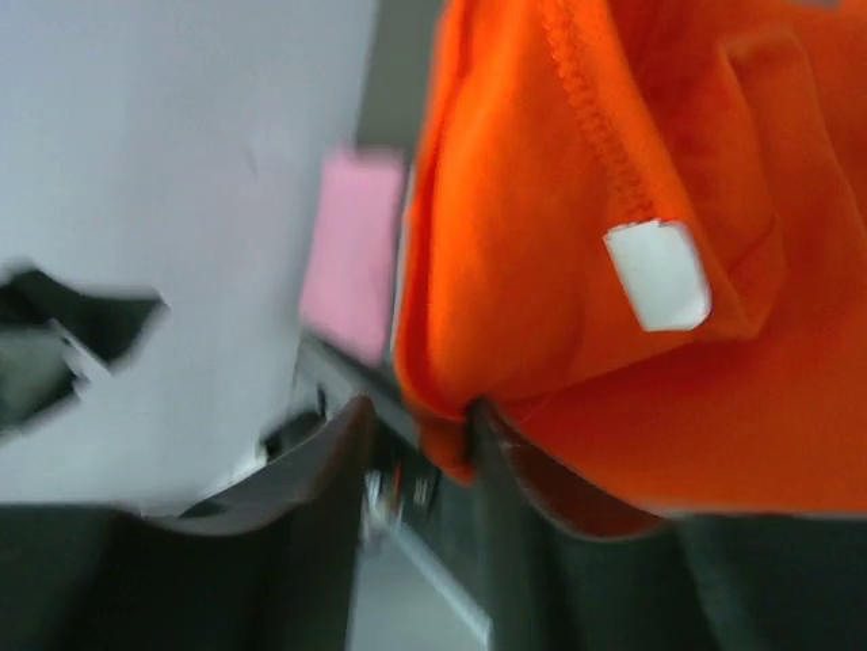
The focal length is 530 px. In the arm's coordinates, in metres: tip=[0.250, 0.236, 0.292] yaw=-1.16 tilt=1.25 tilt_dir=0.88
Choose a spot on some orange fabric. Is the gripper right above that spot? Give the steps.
Orange fabric: at (585, 118)
Spot straight below the gripper: (420, 402)
Error right in the image ≈ 0.038 m
Error up in the image ≈ 0.077 m
Image right, in the arm's axes = (cos(yaw), sin(yaw)) = (cos(-1.16), sin(-1.16)) = (0.399, -0.917)
Image up, in the arm's axes = (-sin(yaw), cos(yaw)) = (0.917, 0.399)
Move = error right · image right + error up · image up = 0.038 · (0.399, -0.917) + 0.077 · (0.917, 0.399) = (0.086, -0.004) m
Target = tip + move = (0.250, 0.236) + (0.086, -0.004) = (0.336, 0.232) m
Distance to move = √(0.086² + (-0.004)²) = 0.086 m
Lined up (within 0.02 m)? 0.086 ≥ 0.02, so no
